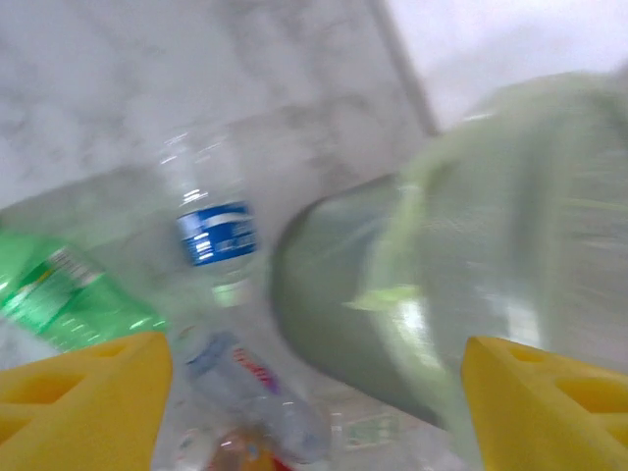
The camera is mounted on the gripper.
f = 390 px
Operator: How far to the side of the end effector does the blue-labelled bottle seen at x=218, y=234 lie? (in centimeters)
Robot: 8.3 cm left
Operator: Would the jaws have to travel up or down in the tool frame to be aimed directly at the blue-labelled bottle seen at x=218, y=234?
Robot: down
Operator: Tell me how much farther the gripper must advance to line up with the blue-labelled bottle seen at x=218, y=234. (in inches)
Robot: 8.1 in
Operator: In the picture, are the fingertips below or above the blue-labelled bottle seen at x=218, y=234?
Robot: below
